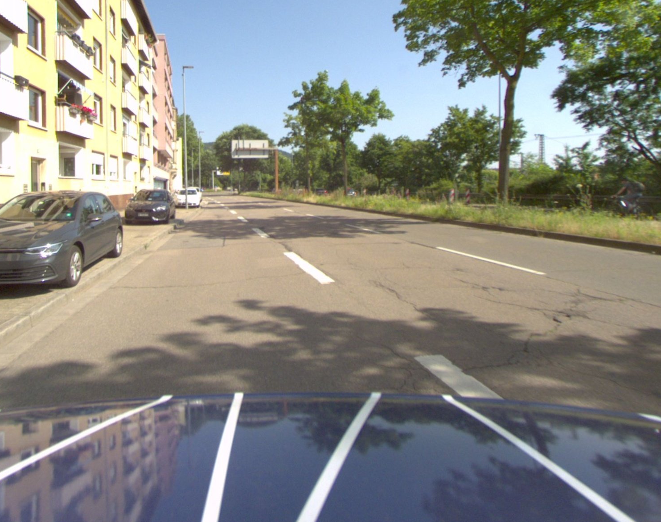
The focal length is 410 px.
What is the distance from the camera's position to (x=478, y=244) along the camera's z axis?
11352mm

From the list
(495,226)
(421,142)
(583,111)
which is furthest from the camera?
(421,142)

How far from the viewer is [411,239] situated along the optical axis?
40.3 feet

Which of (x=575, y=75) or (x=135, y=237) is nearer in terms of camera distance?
(x=135, y=237)

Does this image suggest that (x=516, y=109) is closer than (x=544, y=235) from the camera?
No

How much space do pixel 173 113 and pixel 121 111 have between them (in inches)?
1093

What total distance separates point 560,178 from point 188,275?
2832 centimetres

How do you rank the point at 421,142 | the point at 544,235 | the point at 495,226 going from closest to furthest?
1. the point at 544,235
2. the point at 495,226
3. the point at 421,142

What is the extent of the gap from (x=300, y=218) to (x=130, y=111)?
13.5 m

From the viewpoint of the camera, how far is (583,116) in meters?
26.7

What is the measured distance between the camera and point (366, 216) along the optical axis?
19.9 m

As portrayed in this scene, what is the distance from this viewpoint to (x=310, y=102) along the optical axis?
27.2 metres

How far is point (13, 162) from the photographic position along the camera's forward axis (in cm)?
1038

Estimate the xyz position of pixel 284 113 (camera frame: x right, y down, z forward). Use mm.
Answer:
(-4330, -13652, 36250)

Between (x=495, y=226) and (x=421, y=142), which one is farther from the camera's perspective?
(x=421, y=142)

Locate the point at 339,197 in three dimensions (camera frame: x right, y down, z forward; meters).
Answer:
(0.45, -4.54, 29.36)

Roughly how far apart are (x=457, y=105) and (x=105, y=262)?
3427 centimetres

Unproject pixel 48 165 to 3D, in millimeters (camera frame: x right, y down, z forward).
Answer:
(-10194, -3313, 12574)

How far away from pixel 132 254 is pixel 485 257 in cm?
792

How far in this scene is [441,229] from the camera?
14249 millimetres

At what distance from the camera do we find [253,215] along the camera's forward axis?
21926mm

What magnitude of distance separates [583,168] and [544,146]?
154 feet

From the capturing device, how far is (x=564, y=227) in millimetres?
11690
